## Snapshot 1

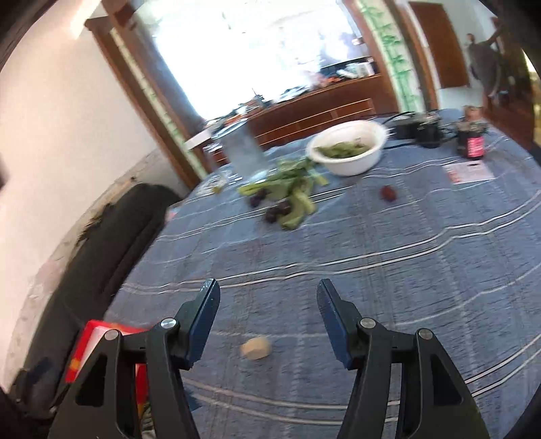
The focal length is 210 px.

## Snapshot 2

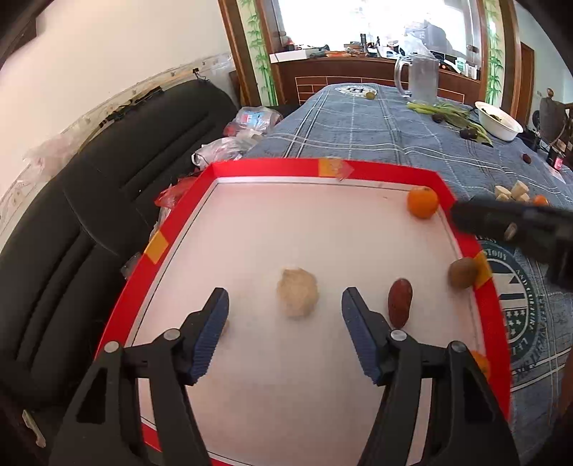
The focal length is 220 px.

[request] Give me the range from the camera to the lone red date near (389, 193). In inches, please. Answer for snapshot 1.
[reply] Its depth is about 9.8in.
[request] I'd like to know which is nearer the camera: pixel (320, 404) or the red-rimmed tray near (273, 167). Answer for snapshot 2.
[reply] Pixel (320, 404) is in front.
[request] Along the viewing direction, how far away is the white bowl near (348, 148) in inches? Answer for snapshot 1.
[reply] Its depth is about 13.1in.
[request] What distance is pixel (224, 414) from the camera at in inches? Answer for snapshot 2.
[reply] Pixel (224, 414) sits about 3.7in away.
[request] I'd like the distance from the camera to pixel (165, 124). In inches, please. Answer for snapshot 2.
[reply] I'd say 30.5in.
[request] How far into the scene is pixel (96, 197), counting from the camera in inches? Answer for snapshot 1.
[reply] Somewhere near 40.4in.
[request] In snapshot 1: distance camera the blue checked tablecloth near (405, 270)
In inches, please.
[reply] Depth: 6.9in.
